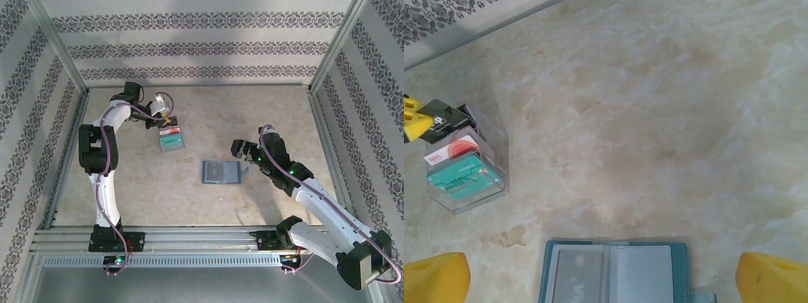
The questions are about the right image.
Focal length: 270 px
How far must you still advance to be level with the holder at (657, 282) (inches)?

about 4.1 in

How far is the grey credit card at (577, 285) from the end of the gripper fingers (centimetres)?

about 20.1 cm

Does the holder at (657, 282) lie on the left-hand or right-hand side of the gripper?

right

